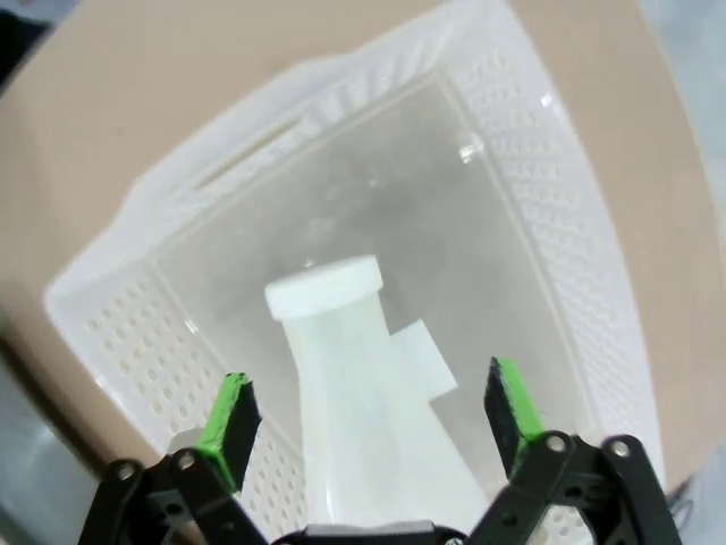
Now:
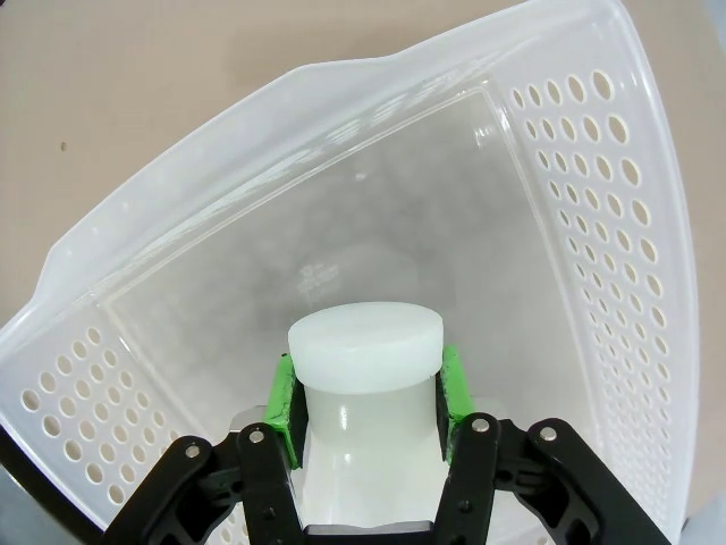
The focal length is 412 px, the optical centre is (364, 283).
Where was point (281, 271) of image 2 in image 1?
[294, 229]
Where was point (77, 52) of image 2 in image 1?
[130, 64]
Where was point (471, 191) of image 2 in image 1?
[438, 162]
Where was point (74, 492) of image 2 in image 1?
[121, 400]
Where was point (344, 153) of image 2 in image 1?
[339, 137]
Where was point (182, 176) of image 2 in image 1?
[230, 140]
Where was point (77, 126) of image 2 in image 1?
[131, 121]
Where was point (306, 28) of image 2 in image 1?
[308, 46]
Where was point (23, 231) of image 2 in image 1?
[81, 206]
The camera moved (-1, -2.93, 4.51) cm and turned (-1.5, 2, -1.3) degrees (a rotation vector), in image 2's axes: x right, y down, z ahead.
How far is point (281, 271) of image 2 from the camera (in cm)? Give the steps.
In image 1: (294, 229)
Lens distortion: small
Without the rotation = (294, 229) rotated by (1.5, -2, 1.3) degrees = (280, 216)
Parallax in y = 216 − 271 = -55 px
Pixels from centre = 216 − 283 = -67 px
Depth = (focal length × move down − pixels from centre × move ahead) / parallax = (412 × (-2.93) − (-67) × 4.51) / (-55) = (-1207.16 − (-302.17)) / (-55) = -904.99 / (-55) = 16.5 cm
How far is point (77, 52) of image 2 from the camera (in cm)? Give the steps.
In image 1: (130, 64)
Lens distortion: too large to triangulate
Depth ≈ 12.2 cm
